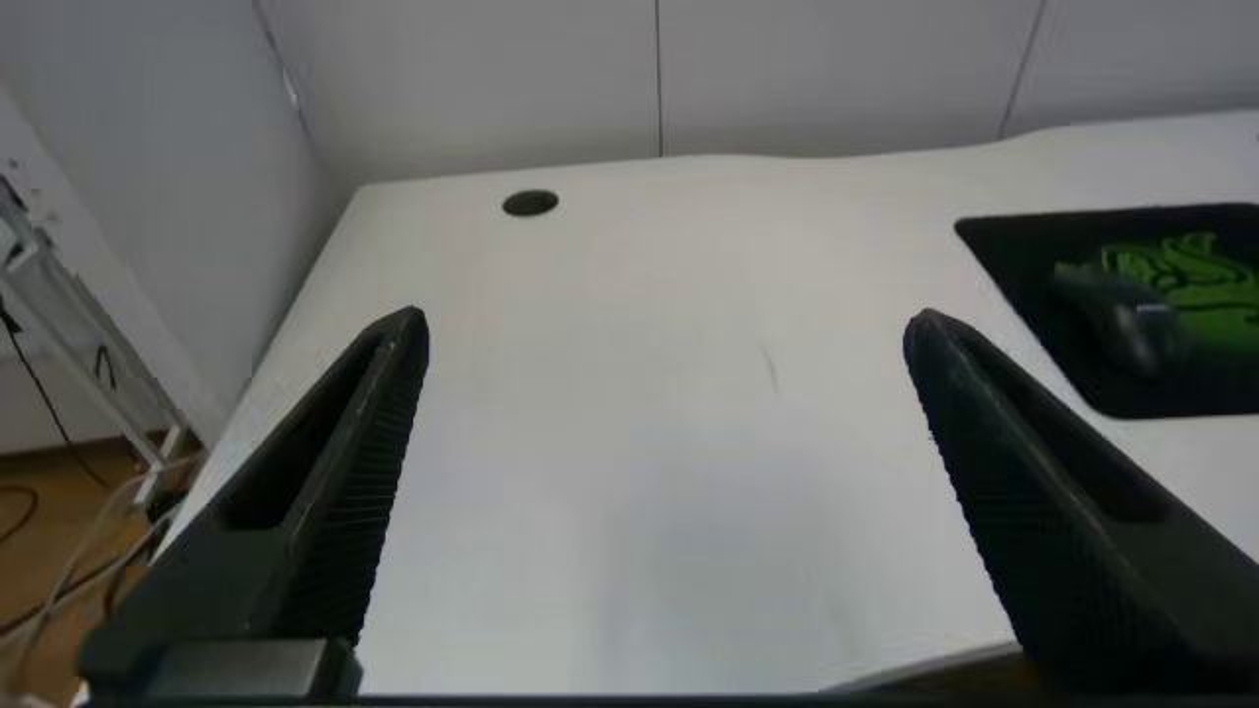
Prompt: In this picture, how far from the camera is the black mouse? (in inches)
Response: 16.9 inches.

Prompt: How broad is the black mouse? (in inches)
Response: 1.9 inches.

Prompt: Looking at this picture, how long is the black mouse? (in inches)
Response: 3.5 inches.

